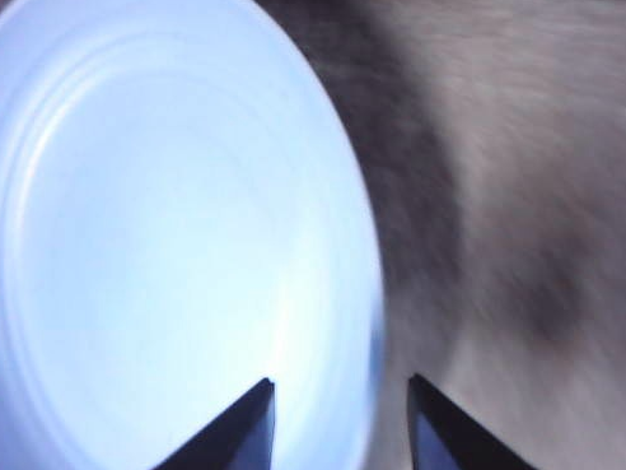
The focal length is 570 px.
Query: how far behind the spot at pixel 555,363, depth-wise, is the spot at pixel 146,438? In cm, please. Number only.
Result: 6.8
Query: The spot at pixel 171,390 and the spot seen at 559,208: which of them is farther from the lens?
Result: spot at pixel 171,390
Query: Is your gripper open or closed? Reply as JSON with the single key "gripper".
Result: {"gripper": "open"}
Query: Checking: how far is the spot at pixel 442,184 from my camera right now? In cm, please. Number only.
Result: 14.8
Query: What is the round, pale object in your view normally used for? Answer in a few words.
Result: Serving or holding food
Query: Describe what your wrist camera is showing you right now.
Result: A pale, bluish-white plate fills most of the left side of the view and runs past the edge of the image. It casts a dark shadow on a blurry, mottled brown-grey surface to its right. Two dark gripper tips poke in at the bottom, with a gap between them.
